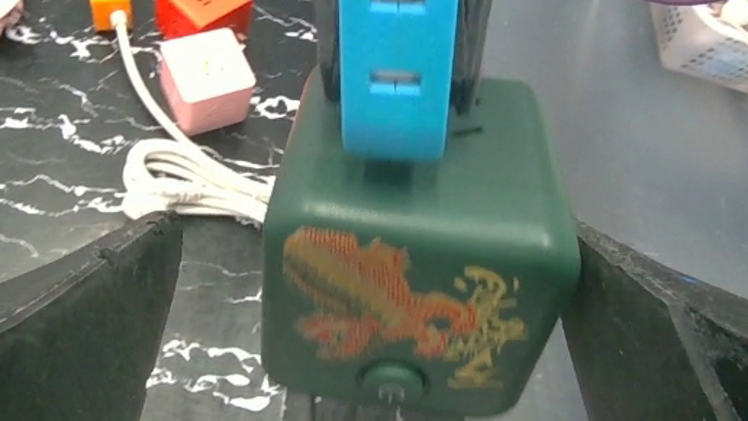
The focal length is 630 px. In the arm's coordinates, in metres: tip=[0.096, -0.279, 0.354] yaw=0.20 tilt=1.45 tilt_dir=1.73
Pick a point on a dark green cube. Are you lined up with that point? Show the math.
Dark green cube: at (422, 254)
Spot straight below the gripper: (361, 226)
Error right in the image ≈ 0.000 m
Error up in the image ≈ -0.022 m
Image right, in the arm's axes = (cos(yaw), sin(yaw)) = (cos(0.20), sin(0.20)) = (0.980, 0.199)
Image up, in the arm's axes = (-sin(yaw), cos(yaw)) = (-0.199, 0.980)
Move = error right · image right + error up · image up = 0.000 · (0.980, 0.199) + (-0.022) · (-0.199, 0.980) = (0.004, -0.022) m
Target = tip + move = (0.096, -0.279) + (0.004, -0.022) = (0.100, -0.301) m
Distance to move = √(0.004² + (-0.022)²) = 0.022 m
Lined up (within 0.02 m)? 0.022 ≥ 0.02, so no
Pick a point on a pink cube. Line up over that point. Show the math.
Pink cube: at (205, 67)
Spot straight below the gripper: (361, 226)
Error right in the image ≈ -0.053 m
Error up in the image ≈ 0.263 m
Image right, in the arm's axes = (cos(yaw), sin(yaw)) = (cos(0.20), sin(0.20)) = (0.980, 0.199)
Image up, in the arm's axes = (-sin(yaw), cos(yaw)) = (-0.199, 0.980)
Move = error right · image right + error up · image up = -0.053 · (0.980, 0.199) + 0.263 · (-0.199, 0.980) = (-0.104, 0.247) m
Target = tip + move = (0.096, -0.279) + (-0.104, 0.247) = (-0.008, -0.032) m
Distance to move = √((-0.104)² + 0.247²) = 0.268 m
Lined up before the move (within 0.02 m)? 0.268 ≥ 0.02, so no
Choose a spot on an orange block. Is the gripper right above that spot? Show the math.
Orange block: at (205, 2)
Spot straight below the gripper: (361, 226)
Error right in the image ≈ -0.062 m
Error up in the image ≈ 0.333 m
Image right, in the arm's axes = (cos(yaw), sin(yaw)) = (cos(0.20), sin(0.20)) = (0.980, 0.199)
Image up, in the arm's axes = (-sin(yaw), cos(yaw)) = (-0.199, 0.980)
Move = error right · image right + error up · image up = -0.062 · (0.980, 0.199) + 0.333 · (-0.199, 0.980) = (-0.127, 0.314) m
Target = tip + move = (0.096, -0.279) + (-0.127, 0.314) = (-0.031, 0.035) m
Distance to move = √((-0.127)² + 0.314²) = 0.339 m
Lined up (within 0.02 m)? 0.339 ≥ 0.02, so no
